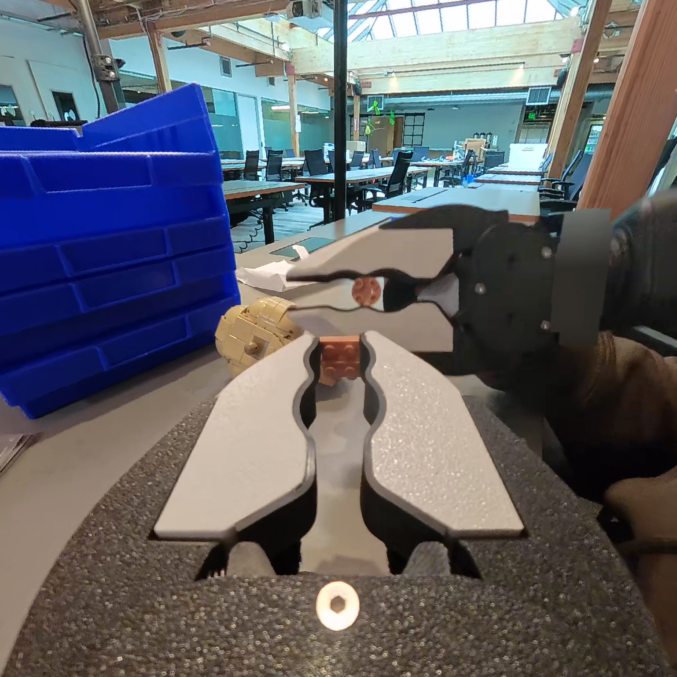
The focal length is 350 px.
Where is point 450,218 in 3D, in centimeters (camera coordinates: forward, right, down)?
(19.7, 6.1, -6.3)

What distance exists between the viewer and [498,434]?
0.081 m

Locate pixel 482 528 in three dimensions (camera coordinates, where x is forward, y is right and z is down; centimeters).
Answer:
(6.1, 2.6, 3.4)

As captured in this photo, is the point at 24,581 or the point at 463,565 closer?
the point at 463,565

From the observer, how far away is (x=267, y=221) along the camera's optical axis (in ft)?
10.826

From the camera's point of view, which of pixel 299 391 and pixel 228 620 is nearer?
pixel 228 620

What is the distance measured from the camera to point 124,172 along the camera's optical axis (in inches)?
10.52

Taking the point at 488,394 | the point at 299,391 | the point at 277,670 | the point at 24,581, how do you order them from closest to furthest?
the point at 277,670, the point at 299,391, the point at 24,581, the point at 488,394

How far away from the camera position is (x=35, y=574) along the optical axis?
169 mm

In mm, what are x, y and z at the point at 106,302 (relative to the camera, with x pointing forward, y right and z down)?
(276, -177, -25)

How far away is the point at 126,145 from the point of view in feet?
1.308

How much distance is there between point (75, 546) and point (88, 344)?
268mm

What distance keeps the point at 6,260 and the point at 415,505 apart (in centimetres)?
28.4

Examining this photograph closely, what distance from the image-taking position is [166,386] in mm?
317

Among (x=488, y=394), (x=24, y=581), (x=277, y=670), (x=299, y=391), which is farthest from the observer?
(x=488, y=394)

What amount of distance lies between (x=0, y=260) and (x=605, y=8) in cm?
638.1

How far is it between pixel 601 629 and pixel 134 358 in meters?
0.335

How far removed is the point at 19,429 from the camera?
10.40 inches

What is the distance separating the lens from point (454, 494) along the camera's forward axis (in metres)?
0.067

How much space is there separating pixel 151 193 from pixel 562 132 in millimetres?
6069

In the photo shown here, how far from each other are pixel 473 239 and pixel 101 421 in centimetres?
29.3

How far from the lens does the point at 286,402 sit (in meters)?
0.092
